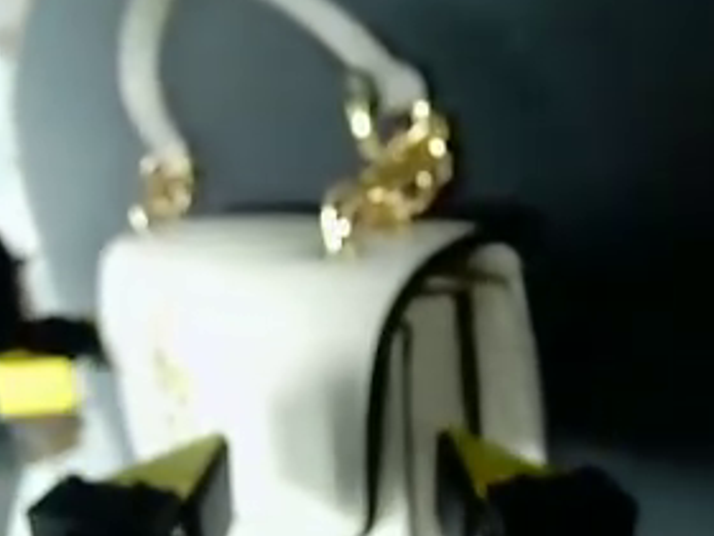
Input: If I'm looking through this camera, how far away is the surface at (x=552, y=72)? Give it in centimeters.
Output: 10.0 centimeters.
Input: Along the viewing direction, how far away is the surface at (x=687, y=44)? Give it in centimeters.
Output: 7.7 centimeters.
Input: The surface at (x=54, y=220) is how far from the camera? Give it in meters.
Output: 0.623 meters.
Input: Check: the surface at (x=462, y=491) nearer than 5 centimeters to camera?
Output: Nope.
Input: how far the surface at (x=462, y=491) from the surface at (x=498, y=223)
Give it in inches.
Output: 2.4 inches.
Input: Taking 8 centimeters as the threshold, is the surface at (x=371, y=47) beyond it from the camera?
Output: Yep.
